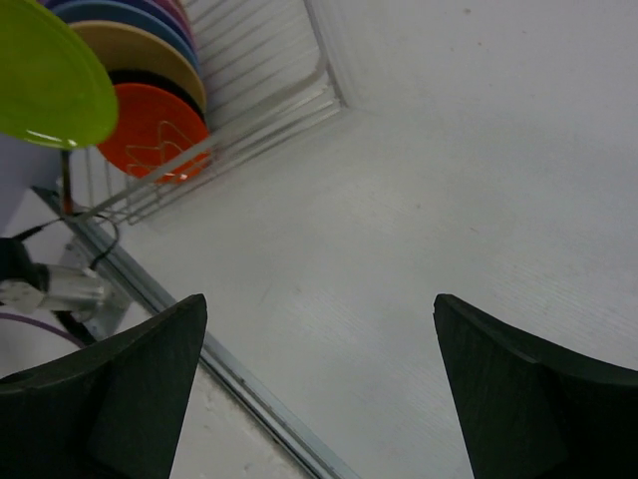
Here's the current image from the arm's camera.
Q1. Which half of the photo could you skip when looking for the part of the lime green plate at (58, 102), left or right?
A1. right

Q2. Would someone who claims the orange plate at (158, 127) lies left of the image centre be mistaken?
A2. no

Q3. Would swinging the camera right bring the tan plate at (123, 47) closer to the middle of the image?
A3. no

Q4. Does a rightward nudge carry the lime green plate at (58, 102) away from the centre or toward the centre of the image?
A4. toward the centre

